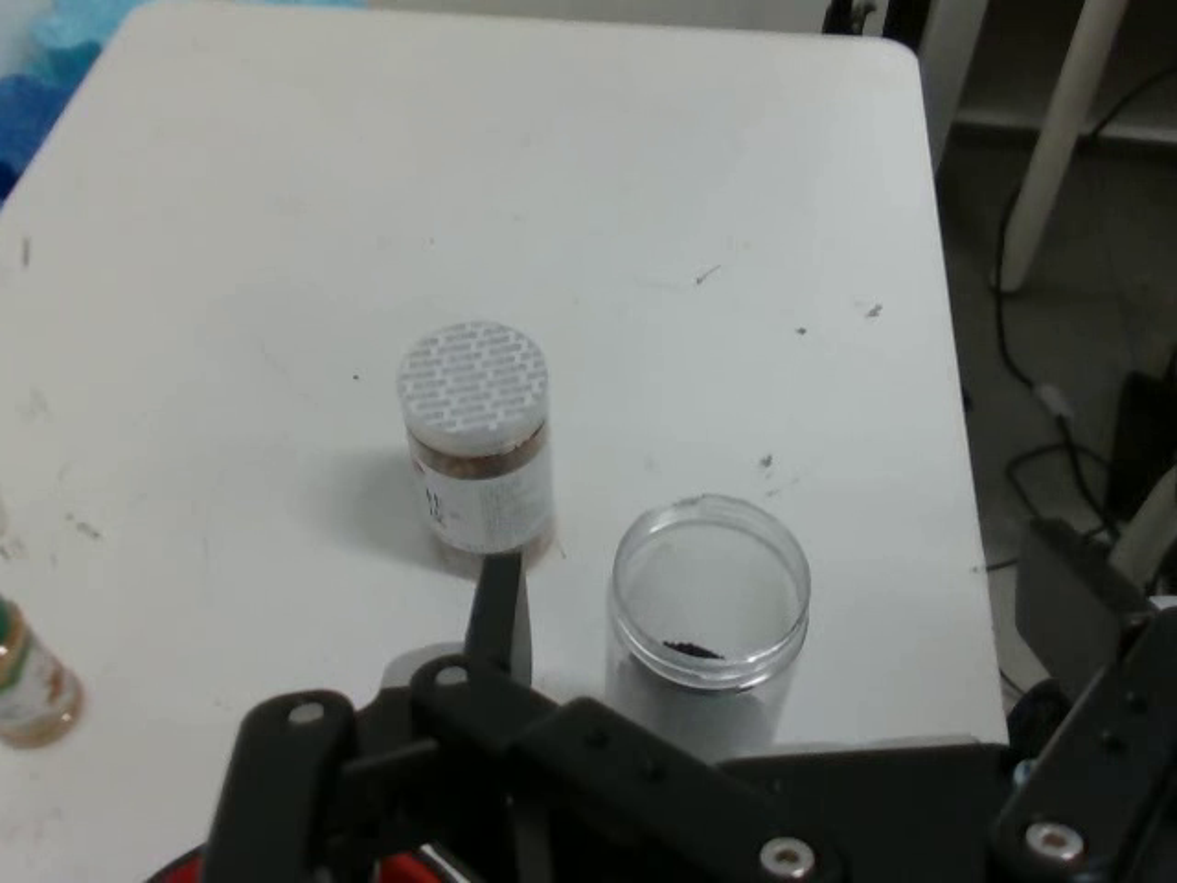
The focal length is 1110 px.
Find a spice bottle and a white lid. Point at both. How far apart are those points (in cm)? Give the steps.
Spice bottle: at (39, 688), depth ≈ 47.1 cm
White lid: at (471, 381), depth ≈ 46.5 cm
Gap across the image ≈ 22.2 cm
Depth gap = 47.1 − 46.5 = 0.6 cm
Straight-line distance = √(gap across the image² + depth gap²) = √(22.2² + 0.6²) = 22.2 cm
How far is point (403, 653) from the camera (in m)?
0.52
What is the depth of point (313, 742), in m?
0.12
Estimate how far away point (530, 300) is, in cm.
66.0
